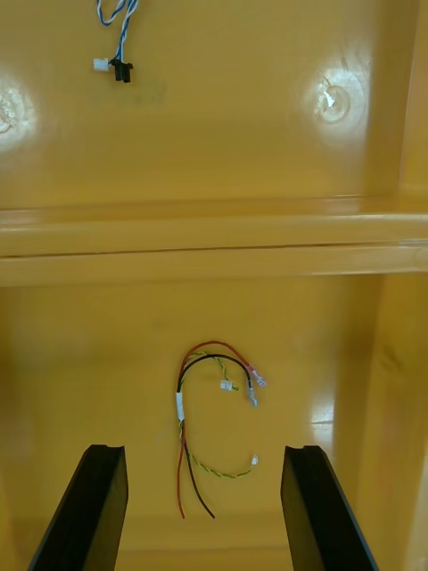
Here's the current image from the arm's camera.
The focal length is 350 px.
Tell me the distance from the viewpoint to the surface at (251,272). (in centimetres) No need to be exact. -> 18 centimetres
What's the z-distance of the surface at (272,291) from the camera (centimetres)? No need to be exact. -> 25 centimetres
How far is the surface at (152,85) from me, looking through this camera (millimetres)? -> 210 millimetres
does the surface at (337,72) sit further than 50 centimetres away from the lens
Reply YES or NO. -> NO
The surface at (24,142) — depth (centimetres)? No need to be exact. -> 22 centimetres
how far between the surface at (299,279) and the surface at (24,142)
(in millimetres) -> 201 millimetres
